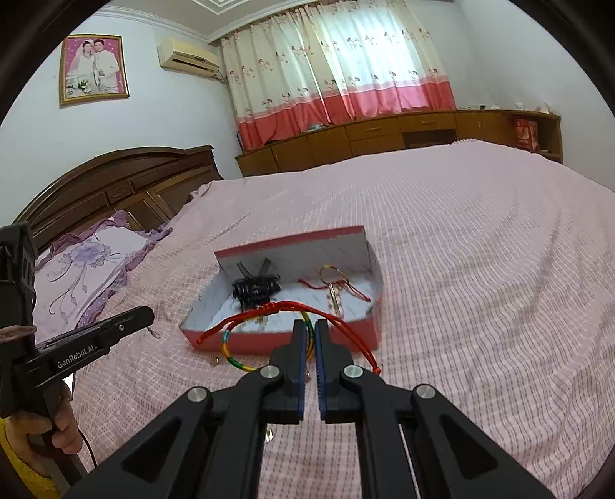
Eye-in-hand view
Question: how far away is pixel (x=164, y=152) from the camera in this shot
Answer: That's 1.191m.

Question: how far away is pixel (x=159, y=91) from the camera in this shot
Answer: That's 1.125m.

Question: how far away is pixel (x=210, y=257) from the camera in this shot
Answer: That's 0.596m.

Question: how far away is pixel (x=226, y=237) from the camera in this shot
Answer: That's 0.697m.

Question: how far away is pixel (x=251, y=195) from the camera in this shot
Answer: That's 1.046m.

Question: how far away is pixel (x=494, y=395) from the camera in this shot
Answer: That's 0.132m.

